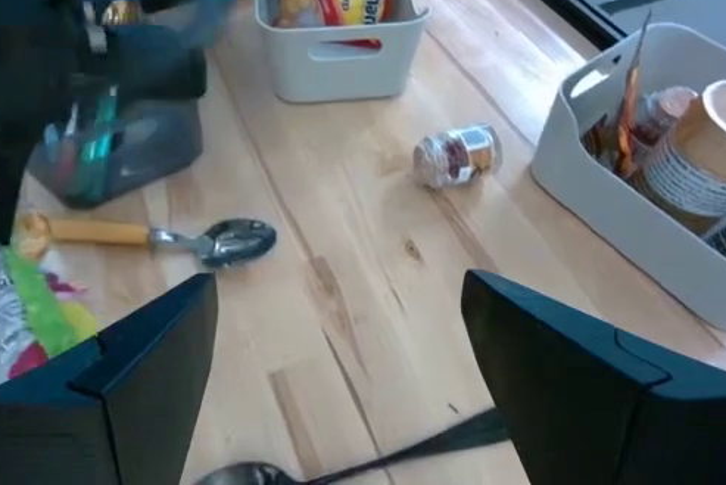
Sideways move to line up with the small jar at column 457, row 154, please.
right: 100 mm
Determine if the end effector, advanced 150 mm along its pointing direction, would still be short of the white bin at column 323, row 72.
yes
From the wrist camera's point of view, how high or low is the white bin at column 323, row 72 relative to the gripper's aim?
up: 28 mm
